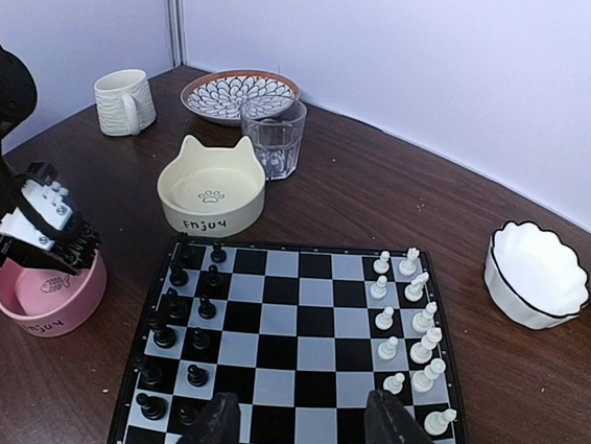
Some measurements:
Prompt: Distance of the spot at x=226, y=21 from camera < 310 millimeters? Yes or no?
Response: No.

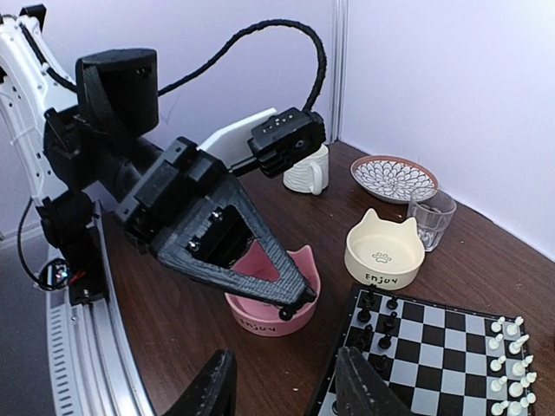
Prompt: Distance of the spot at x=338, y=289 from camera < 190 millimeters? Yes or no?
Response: No.

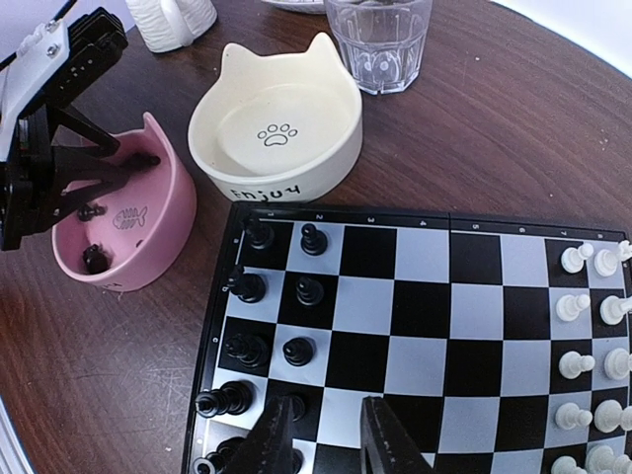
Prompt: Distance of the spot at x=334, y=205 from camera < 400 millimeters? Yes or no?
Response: Yes.

